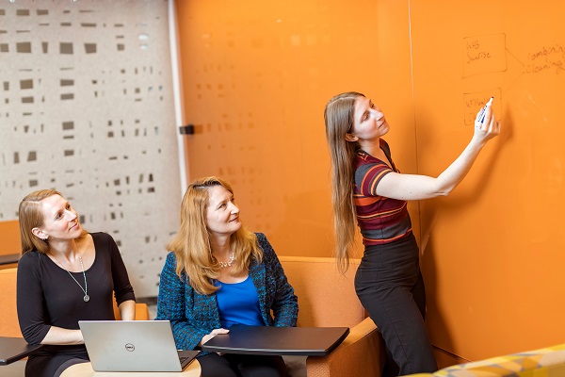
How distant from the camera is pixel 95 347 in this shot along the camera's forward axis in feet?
8.85

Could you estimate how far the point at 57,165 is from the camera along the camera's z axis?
537 centimetres

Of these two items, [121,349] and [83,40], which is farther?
[83,40]

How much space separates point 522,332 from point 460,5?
4.22 ft

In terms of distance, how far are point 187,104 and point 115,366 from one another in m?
3.22

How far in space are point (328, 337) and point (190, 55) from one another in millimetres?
3236

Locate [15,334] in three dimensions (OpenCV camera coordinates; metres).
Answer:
(-1.31, 0.72, 3.73)

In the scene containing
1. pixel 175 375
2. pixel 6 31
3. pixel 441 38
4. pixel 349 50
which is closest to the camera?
pixel 175 375

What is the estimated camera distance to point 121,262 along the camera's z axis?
365cm

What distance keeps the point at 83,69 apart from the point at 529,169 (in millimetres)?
3626

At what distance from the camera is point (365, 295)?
10.2ft

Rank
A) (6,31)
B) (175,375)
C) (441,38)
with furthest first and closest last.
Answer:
(6,31) → (441,38) → (175,375)

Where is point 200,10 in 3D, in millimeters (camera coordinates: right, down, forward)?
(-575, -1240, 5289)

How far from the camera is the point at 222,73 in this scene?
5109 millimetres

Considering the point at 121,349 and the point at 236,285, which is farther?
the point at 236,285

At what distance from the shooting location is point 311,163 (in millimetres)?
4148

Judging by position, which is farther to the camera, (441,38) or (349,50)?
(349,50)

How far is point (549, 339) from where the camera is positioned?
2707mm

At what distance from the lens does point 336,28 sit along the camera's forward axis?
12.4ft

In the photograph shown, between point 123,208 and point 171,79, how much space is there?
1.04m

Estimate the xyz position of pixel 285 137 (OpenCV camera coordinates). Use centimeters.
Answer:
(2, -30, 439)

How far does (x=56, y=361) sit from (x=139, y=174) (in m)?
2.58

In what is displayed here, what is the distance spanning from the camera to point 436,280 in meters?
3.36
